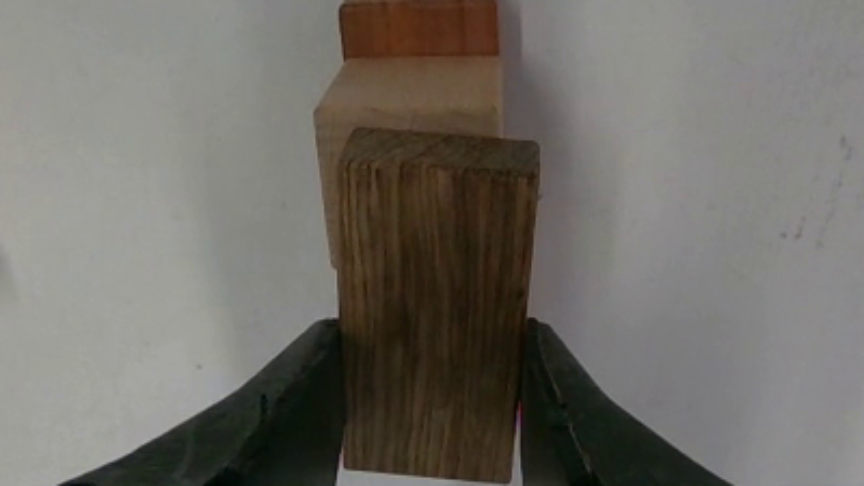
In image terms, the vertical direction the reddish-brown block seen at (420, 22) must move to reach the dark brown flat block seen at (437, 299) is down.
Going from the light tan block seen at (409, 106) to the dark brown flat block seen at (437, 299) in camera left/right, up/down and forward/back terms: 0.005 metres to the right, 0.030 metres down and 0.004 metres back.
